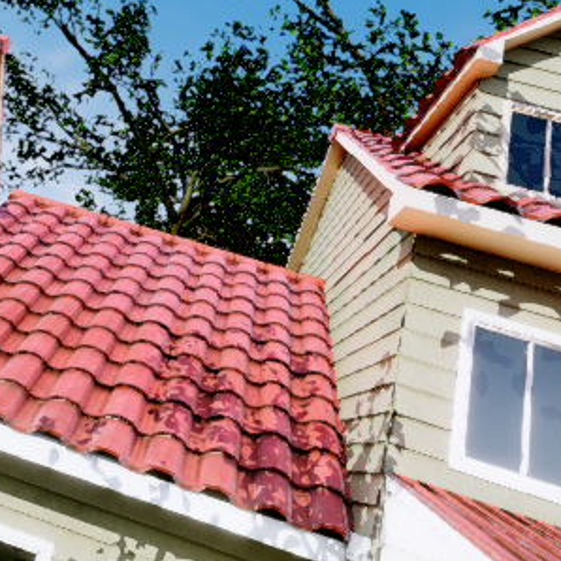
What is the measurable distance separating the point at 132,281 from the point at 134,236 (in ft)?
5.41

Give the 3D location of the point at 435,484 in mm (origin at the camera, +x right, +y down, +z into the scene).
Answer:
(1184, 1601, 5669)

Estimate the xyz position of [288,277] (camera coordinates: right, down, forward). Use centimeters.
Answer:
(6, -10, 986)

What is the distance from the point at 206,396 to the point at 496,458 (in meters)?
2.72

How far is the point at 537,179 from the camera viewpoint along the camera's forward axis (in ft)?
22.1

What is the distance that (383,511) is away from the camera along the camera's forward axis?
5.54 metres

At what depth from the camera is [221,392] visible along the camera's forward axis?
22.2 feet

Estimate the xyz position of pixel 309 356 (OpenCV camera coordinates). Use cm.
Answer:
(28, 88, 796)

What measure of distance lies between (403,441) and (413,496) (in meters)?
0.75

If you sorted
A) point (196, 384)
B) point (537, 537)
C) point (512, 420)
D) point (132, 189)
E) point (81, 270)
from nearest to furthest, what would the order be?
1. point (537, 537)
2. point (512, 420)
3. point (196, 384)
4. point (81, 270)
5. point (132, 189)

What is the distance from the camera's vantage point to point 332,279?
9.47 meters

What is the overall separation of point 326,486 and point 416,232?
8.26 ft

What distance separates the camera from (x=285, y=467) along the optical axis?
6121mm

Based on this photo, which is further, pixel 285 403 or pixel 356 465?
pixel 285 403

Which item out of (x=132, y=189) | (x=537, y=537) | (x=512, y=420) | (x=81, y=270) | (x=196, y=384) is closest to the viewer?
(x=537, y=537)

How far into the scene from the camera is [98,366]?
640 centimetres

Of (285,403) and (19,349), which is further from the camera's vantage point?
(285,403)

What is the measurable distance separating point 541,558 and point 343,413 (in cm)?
302

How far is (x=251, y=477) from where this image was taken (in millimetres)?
5993

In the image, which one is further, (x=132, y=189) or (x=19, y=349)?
(x=132, y=189)

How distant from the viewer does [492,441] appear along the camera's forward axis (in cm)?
593

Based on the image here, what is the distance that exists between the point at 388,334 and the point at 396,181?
149 centimetres

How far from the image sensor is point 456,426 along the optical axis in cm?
583
